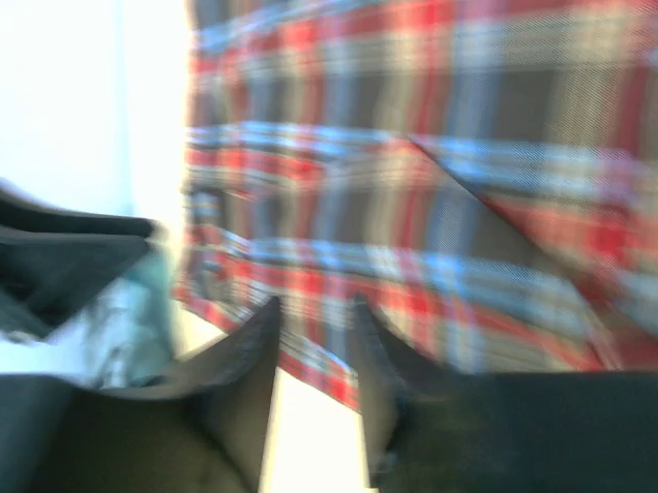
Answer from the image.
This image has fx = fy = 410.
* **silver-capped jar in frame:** no
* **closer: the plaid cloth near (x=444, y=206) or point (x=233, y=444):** point (x=233, y=444)
